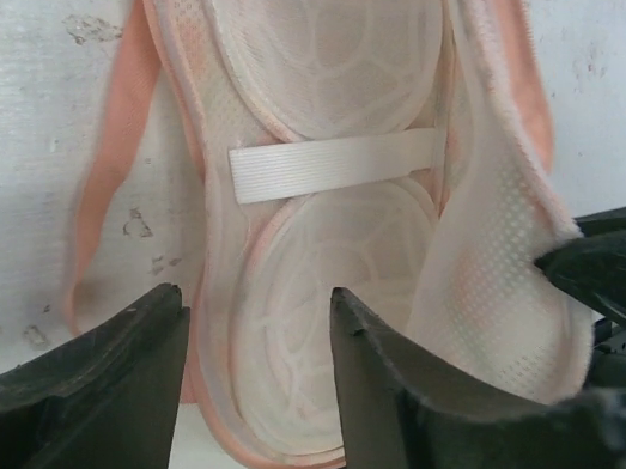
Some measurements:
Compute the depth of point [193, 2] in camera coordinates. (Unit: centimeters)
about 18.3 cm
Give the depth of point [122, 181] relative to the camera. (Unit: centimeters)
about 20.9 cm
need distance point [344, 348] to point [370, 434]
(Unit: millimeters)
about 33 mm
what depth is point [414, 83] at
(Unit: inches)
about 10.1 in
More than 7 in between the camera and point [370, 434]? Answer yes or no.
no
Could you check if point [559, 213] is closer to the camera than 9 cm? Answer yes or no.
no
